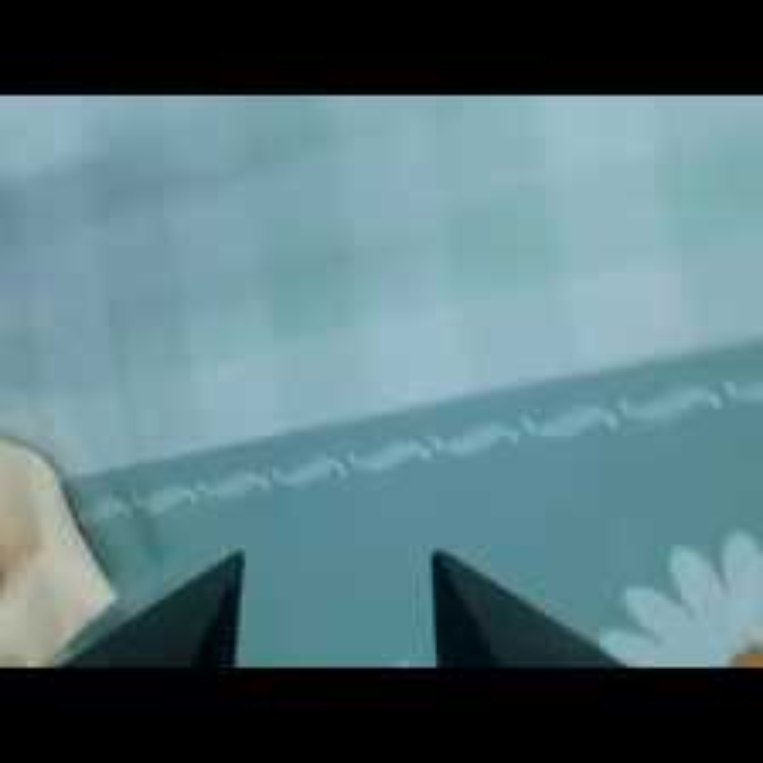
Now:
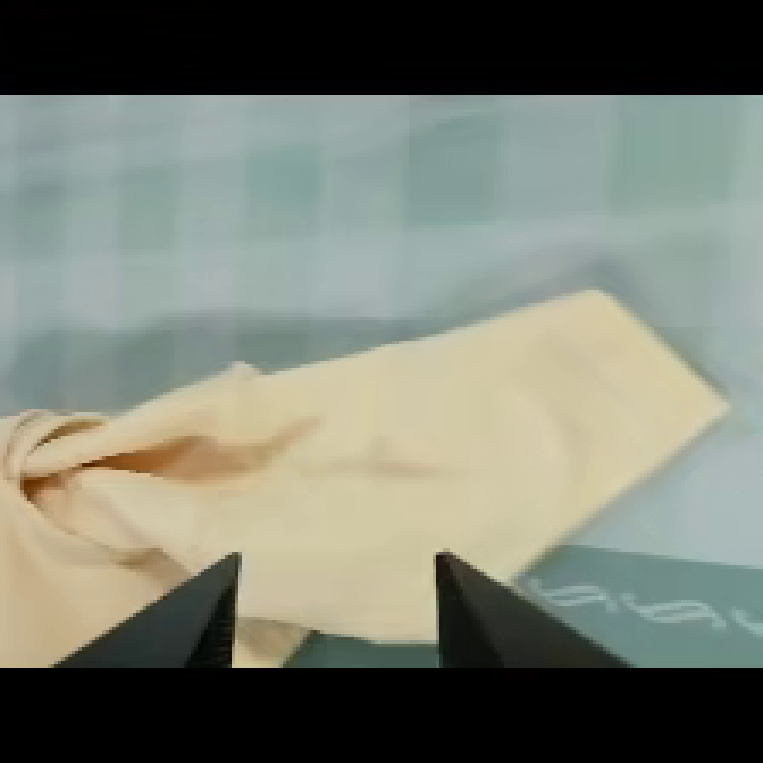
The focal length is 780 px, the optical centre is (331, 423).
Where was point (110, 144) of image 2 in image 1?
out of view
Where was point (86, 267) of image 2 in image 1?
out of view
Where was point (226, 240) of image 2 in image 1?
out of view
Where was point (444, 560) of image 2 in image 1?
on the gripper
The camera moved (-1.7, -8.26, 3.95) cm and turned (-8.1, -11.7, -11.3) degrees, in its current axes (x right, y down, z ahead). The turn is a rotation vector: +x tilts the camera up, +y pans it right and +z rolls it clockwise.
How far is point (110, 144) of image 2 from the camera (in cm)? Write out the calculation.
Match in image 1: out of view, so can't triangulate
Depth ≈ 38.3 cm
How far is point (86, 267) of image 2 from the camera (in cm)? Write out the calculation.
Match in image 1: out of view, so can't triangulate
Depth ≈ 40.1 cm
